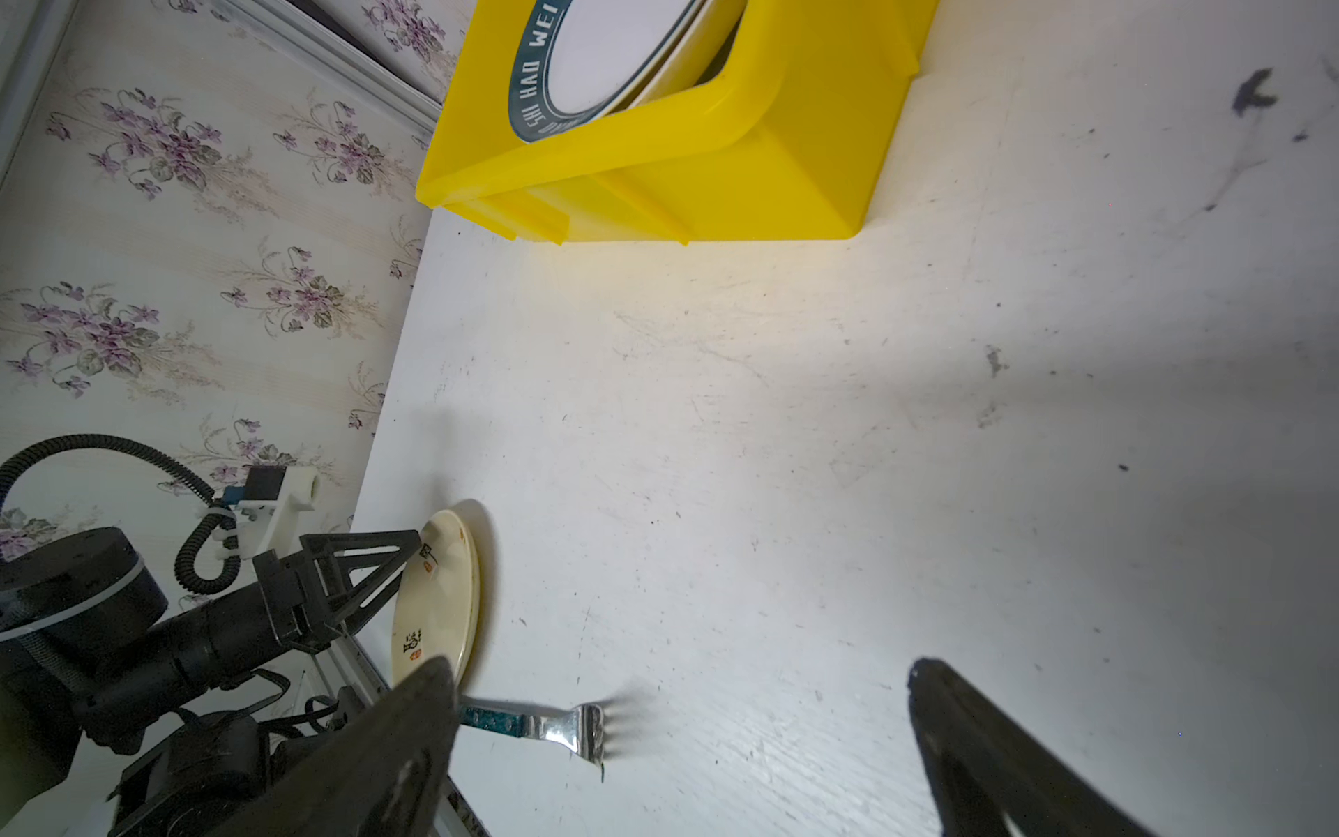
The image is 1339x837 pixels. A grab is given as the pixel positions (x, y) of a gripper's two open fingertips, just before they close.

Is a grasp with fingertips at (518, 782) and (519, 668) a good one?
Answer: Yes

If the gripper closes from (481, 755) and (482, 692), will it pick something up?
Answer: No

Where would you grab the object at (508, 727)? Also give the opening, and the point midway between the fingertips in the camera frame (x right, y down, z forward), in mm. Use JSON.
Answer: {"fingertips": [[535, 766], [538, 686]], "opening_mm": 38, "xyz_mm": [-84, 172, 277]}

